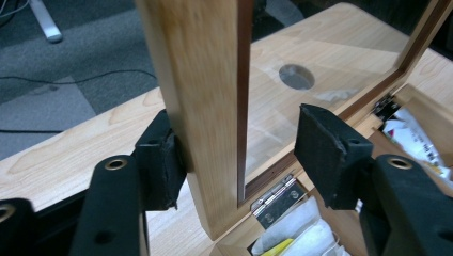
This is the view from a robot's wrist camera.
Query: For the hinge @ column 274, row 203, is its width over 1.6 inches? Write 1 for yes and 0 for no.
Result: 0
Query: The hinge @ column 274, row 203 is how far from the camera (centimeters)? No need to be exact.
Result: About 14 centimeters.
